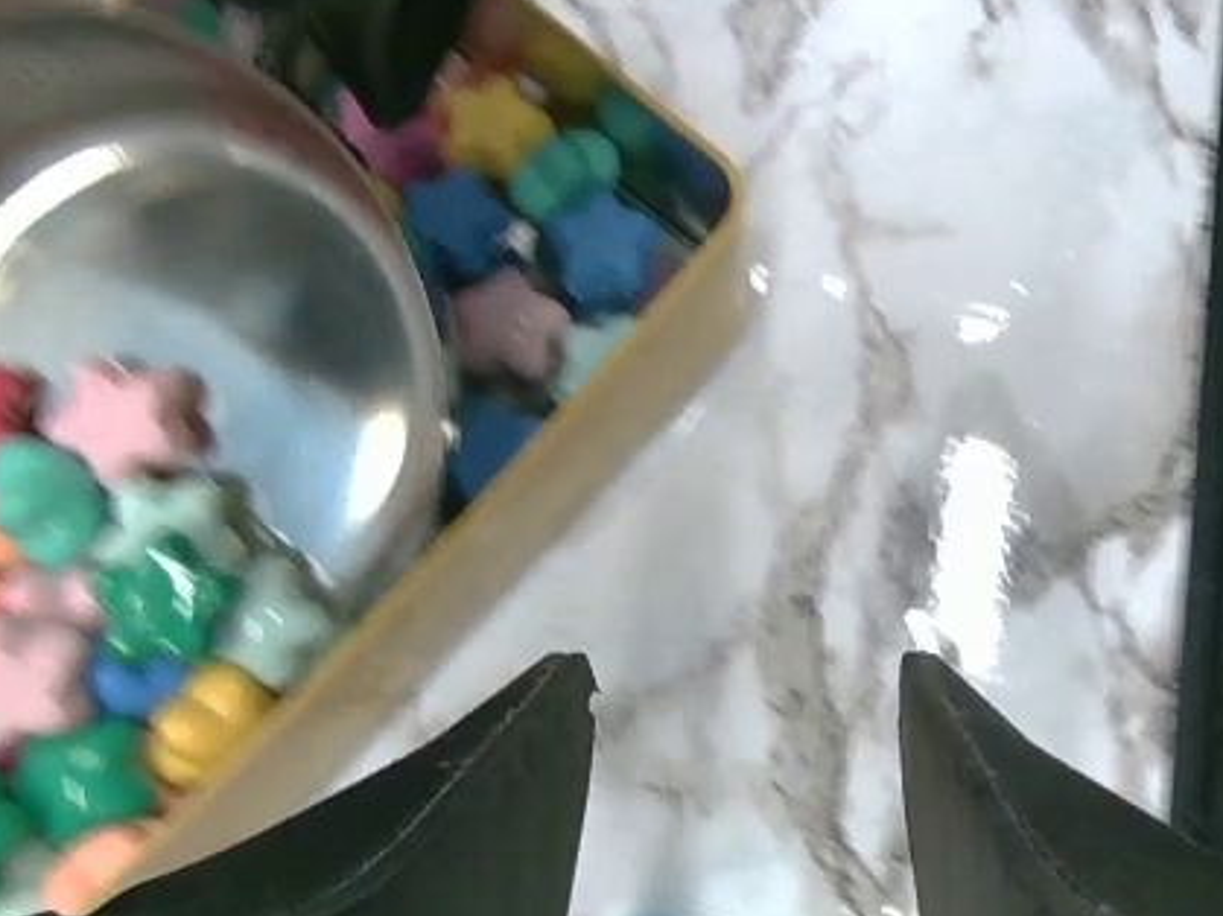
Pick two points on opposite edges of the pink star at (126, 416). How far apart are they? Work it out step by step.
Actual size ≈ 2.1 cm
Edge pixels: (126, 366), (126, 476)
Apparent size = 476 − 366 = 110 px
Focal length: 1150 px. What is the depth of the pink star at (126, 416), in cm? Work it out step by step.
Depth = focal length × actual size ÷ apparent size = 1150 × 2.1 ÷ 110 = 22.0 cm
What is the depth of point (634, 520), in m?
0.251
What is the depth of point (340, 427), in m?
0.221
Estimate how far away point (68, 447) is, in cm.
20.6
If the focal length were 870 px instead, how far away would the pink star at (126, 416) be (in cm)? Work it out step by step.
Depth = focal length × actual size ÷ apparent size = 870 × 2.1 ÷ 110 = 16.6 cm
